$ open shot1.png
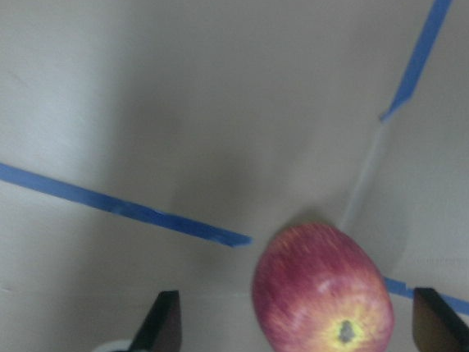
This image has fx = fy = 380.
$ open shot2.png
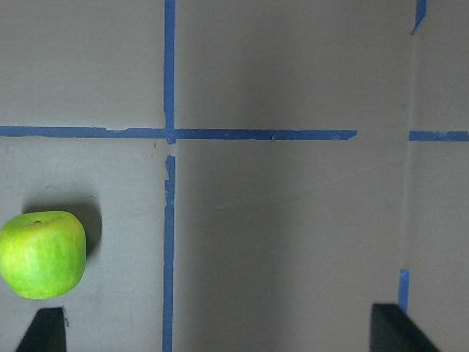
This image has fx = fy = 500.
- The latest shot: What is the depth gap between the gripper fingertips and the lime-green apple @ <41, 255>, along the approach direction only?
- Estimated 26.6 cm.
